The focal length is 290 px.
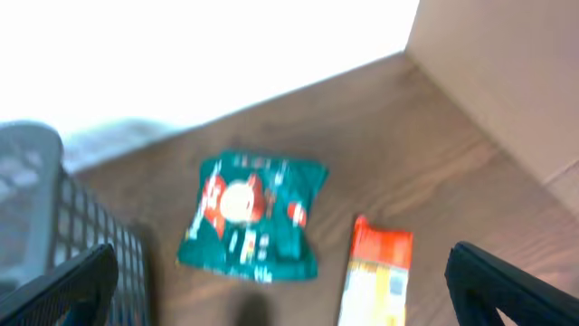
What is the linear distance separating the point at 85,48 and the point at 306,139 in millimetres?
401

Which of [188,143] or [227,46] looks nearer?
[227,46]

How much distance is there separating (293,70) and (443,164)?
354mm

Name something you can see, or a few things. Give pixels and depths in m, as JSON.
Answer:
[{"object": "green bag", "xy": [254, 217], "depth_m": 0.454}, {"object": "orange packet", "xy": [375, 275], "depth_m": 0.426}]

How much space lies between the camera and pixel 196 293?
46.4 centimetres

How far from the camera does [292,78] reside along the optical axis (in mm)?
651

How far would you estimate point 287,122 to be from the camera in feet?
2.066

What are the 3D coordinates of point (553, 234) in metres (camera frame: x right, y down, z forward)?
(0.420, 0.114, 0.459)

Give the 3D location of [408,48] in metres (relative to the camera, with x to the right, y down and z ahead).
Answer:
(0.291, -0.270, 0.697)

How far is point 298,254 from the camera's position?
16.98 inches

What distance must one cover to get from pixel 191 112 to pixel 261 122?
0.486 feet

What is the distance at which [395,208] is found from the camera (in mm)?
506

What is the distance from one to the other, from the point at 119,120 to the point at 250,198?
31.8 cm

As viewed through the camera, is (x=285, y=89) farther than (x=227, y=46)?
Yes

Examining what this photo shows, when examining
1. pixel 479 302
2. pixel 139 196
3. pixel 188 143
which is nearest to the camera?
pixel 479 302

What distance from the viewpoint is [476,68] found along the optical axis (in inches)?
21.42

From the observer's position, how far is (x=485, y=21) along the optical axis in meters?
0.494

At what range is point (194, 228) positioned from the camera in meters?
0.449
